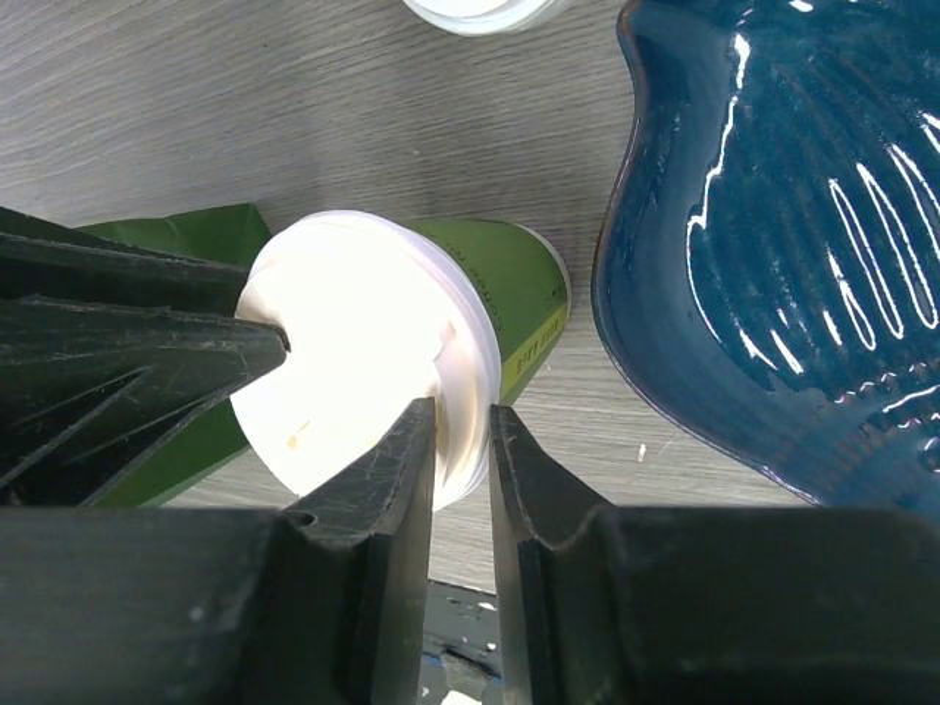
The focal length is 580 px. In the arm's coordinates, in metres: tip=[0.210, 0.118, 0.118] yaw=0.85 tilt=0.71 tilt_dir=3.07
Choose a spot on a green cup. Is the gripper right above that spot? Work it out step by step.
Green cup: pixel (516, 281)
Going straight down, the gripper lands at: (519, 375)
Gap right in the image ≈ -0.003 m
Gap up in the image ≈ 0.029 m
Image right, in the arm's axes = (cos(yaw), sin(yaw)) = (cos(0.85), sin(0.85)) = (0.660, 0.751)
Image up, in the arm's axes = (-sin(yaw), cos(yaw)) = (-0.751, 0.660)
Move = gap right × image right + gap up × image up = -0.003 × (0.660, 0.751) + 0.029 × (-0.751, 0.660) = (-0.024, 0.017) m
Goal = tip + move = (0.210, 0.118) + (-0.024, 0.017) = (0.186, 0.135) m
Distance to move = √((-0.024)² + 0.017²) = 0.029 m
Lined up (within 0.02 m)? 0.029 ≥ 0.02, so no
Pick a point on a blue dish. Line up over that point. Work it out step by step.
Blue dish: pixel (779, 250)
Going straight down, the gripper lands at: (519, 375)
Gap right in the image ≈ 0.067 m
Gap up in the image ≈ 0.037 m
Image right, in the arm's axes = (cos(yaw), sin(yaw)) = (cos(0.85), sin(0.85)) = (0.660, 0.751)
Image up, in the arm's axes = (-sin(yaw), cos(yaw)) = (-0.751, 0.660)
Move = gap right × image right + gap up × image up = 0.067 × (0.660, 0.751) + 0.037 × (-0.751, 0.660) = (0.016, 0.075) m
Goal = tip + move = (0.210, 0.118) + (0.016, 0.075) = (0.226, 0.193) m
Distance to move = √(0.016² + 0.075²) = 0.077 m
Lined up before moving (within 0.02 m)? 0.077 ≥ 0.02, so no
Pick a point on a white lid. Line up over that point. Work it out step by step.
White lid: pixel (353, 340)
Going straight down, the gripper lands at: (519, 375)
Gap right in the image ≈ -0.026 m
Gap up in the image ≈ 0.021 m
Image right, in the arm's axes = (cos(yaw), sin(yaw)) = (cos(0.85), sin(0.85)) = (0.660, 0.751)
Image up, in the arm's axes = (-sin(yaw), cos(yaw)) = (-0.751, 0.660)
Move = gap right × image right + gap up × image up = -0.026 × (0.660, 0.751) + 0.021 × (-0.751, 0.660) = (-0.033, -0.006) m
Goal = tip + move = (0.210, 0.118) + (-0.033, -0.006) = (0.177, 0.112) m
Distance to move = √((-0.033)² + (-0.006)²) = 0.034 m
Lined up before moving (within 0.02 m)? 0.034 ≥ 0.02, so no
